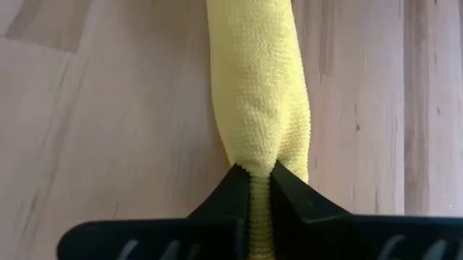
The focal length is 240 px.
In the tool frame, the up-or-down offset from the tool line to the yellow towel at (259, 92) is 3.6cm up.
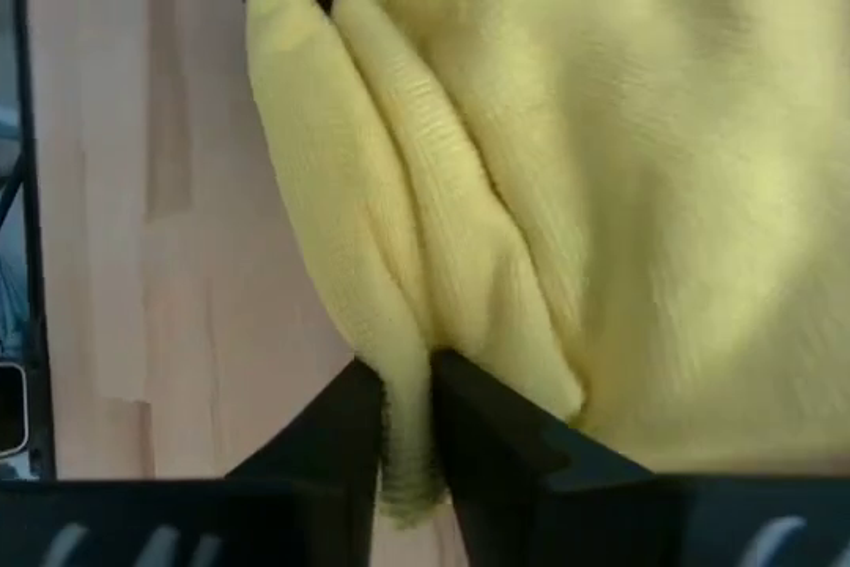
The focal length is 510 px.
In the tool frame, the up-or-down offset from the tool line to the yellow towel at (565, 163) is 4.3cm up.
